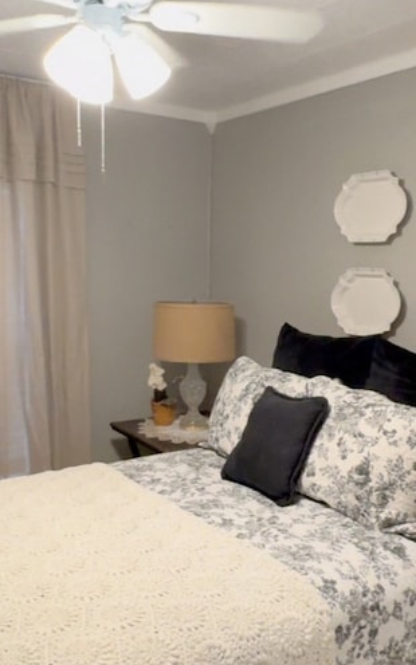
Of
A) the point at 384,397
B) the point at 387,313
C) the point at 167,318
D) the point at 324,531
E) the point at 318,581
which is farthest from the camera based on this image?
the point at 167,318

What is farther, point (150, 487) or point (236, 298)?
point (236, 298)

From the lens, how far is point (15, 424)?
3.40 metres

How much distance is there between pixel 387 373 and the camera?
2.44 metres

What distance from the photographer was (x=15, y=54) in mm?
3074

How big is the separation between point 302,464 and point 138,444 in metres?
1.54

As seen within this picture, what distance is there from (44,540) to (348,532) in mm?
861

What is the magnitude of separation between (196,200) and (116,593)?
291cm

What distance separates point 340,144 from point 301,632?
7.79 ft

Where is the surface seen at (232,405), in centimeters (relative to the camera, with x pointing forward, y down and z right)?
(274, 30, 10)

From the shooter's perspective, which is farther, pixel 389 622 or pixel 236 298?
pixel 236 298

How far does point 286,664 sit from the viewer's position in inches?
54.2

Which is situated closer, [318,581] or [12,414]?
[318,581]

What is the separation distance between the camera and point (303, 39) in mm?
2752

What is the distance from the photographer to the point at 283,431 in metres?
2.31

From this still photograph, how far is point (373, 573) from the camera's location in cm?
167

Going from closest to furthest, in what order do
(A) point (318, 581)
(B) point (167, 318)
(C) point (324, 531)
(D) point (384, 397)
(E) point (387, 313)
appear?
(A) point (318, 581) → (C) point (324, 531) → (D) point (384, 397) → (E) point (387, 313) → (B) point (167, 318)

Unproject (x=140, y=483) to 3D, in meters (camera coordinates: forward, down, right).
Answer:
(2.41, 0.55, -0.24)

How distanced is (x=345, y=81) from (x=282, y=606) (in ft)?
8.11

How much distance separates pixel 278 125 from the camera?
361 centimetres

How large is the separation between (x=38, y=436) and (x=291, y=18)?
2139 mm

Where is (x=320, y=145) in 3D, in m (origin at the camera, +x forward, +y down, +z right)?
(3.34, -0.85, 0.53)

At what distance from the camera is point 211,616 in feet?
4.56
